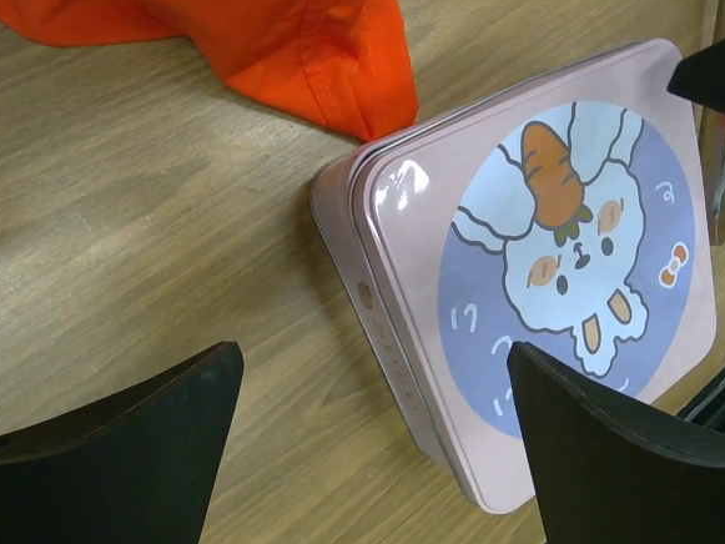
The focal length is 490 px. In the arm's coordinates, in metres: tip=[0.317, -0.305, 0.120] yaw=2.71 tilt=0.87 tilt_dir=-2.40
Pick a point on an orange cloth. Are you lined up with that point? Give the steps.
Orange cloth: pixel (317, 54)
Spot straight below the gripper: (295, 313)
Offset right in the image ≈ 0.007 m
Offset up in the image ≈ 0.117 m
Image right, in the arm's axes = (cos(yaw), sin(yaw)) = (cos(2.71), sin(2.71)) = (-0.908, 0.418)
Image up, in the arm's axes = (-sin(yaw), cos(yaw)) = (-0.418, -0.908)
Move = offset right · image right + offset up · image up = 0.007 · (-0.908, 0.418) + 0.117 · (-0.418, -0.908) = (-0.055, -0.103) m
Target = tip + move = (0.317, -0.305) + (-0.055, -0.103) = (0.262, -0.408) m
Distance to move = √((-0.055)² + (-0.103)²) = 0.117 m
Lined up (within 0.02 m)? 0.117 ≥ 0.02, so no
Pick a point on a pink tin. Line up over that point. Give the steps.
Pink tin: pixel (535, 216)
Spot straight below the gripper: (295, 313)
Offset right in the image ≈ 0.089 m
Offset up in the image ≈ 0.045 m
Image right, in the arm's axes = (cos(yaw), sin(yaw)) = (cos(2.71), sin(2.71)) = (-0.908, 0.418)
Image up, in the arm's axes = (-sin(yaw), cos(yaw)) = (-0.418, -0.908)
Move = offset right · image right + offset up · image up = 0.089 · (-0.908, 0.418) + 0.045 · (-0.418, -0.908) = (-0.100, -0.004) m
Target = tip + move = (0.317, -0.305) + (-0.100, -0.004) = (0.217, -0.309) m
Distance to move = √((-0.100)² + (-0.004)²) = 0.100 m
Lined up before the move (within 0.02 m)? 0.100 ≥ 0.02, so no
